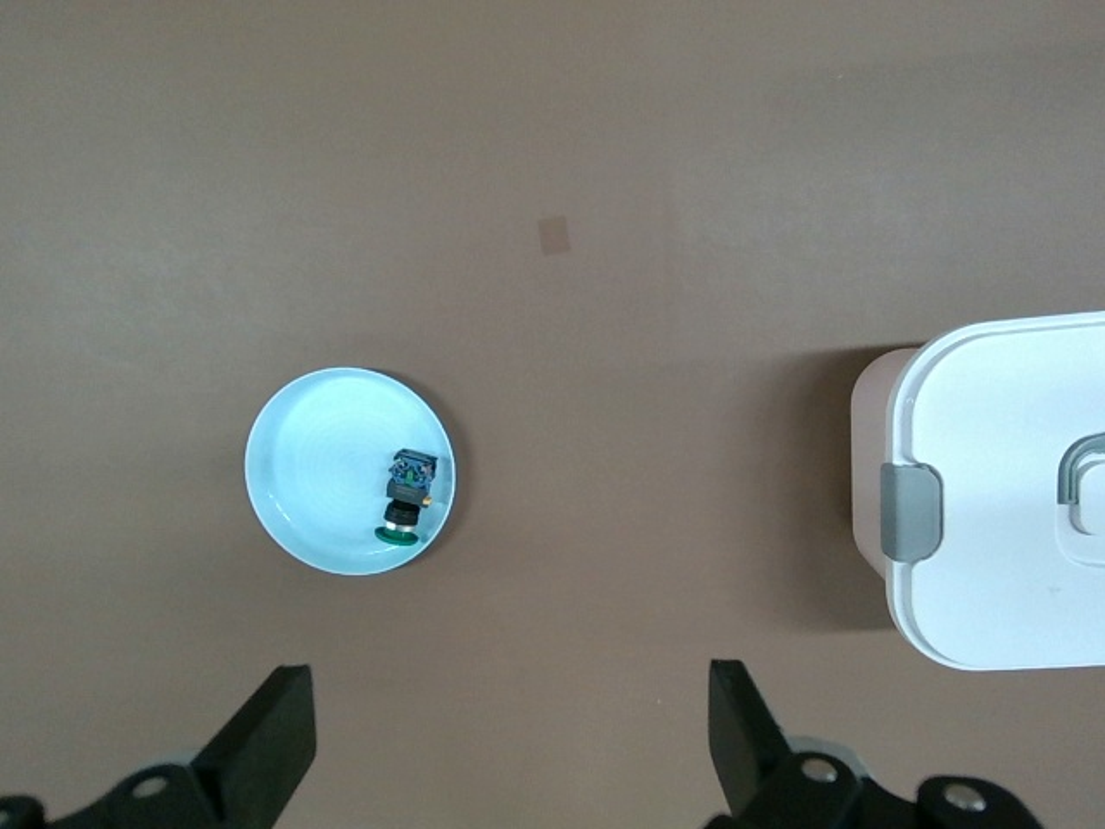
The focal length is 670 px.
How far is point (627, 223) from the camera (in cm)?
55.6
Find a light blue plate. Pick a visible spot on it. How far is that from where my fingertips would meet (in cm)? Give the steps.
Where the fingertips would meet: at (516, 674), depth ≈ 16.4 cm
Light blue plate: at (328, 432), depth ≈ 58.9 cm
Ahead = object depth − fingertip depth = 58.9 − 16.4 = 42.5 cm
Right of the fingertips ≈ -19.2 cm
Down from the fingertips ≈ -5.3 cm
Straight-line distance = √(ahead² + right² + down²) = √(42.5² + (-19.2)² + (-5.3)²) = 46.9 cm
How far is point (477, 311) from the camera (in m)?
0.57
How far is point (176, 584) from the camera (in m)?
0.62
